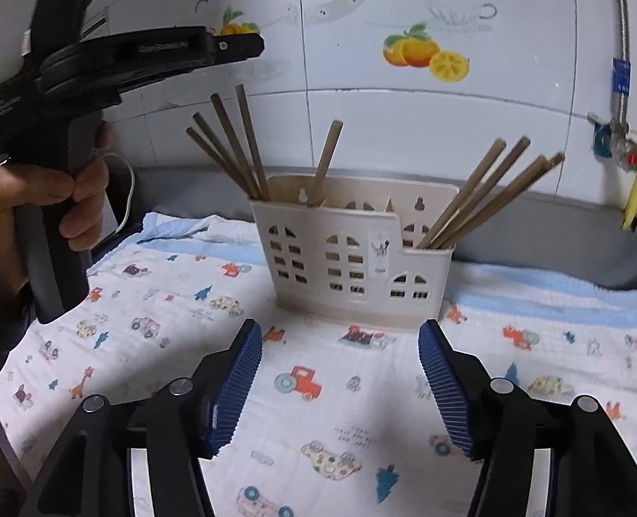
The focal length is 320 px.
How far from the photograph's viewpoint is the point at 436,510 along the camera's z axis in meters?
0.170

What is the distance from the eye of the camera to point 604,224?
0.281 meters

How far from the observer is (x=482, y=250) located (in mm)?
374

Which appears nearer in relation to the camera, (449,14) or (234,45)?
(234,45)

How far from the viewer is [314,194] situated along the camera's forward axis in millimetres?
326

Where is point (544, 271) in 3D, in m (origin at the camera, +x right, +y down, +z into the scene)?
(0.304, 0.021, 0.349)

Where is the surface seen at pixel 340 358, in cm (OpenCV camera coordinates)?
(2.1, 10.0, 30.5)

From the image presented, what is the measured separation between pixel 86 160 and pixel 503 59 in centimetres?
38.6

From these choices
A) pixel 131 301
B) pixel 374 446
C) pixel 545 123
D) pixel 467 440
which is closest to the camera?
pixel 467 440

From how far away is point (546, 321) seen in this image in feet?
0.973

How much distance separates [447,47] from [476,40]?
0.113 ft

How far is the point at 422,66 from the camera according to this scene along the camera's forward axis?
11.65 inches

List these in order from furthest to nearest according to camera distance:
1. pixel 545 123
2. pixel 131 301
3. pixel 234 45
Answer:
pixel 131 301 > pixel 545 123 > pixel 234 45

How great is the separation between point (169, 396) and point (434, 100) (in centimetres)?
36.8

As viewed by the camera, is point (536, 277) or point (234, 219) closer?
point (536, 277)

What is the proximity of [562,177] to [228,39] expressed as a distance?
38.8cm

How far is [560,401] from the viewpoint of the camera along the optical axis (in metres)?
0.214

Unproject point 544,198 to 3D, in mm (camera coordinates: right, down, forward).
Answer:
(274, -71, 311)

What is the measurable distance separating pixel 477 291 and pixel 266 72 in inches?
15.44

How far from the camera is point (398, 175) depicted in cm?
38.7

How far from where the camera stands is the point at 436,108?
1.046 ft

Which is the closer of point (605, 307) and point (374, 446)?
point (374, 446)

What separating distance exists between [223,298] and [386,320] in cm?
20.5
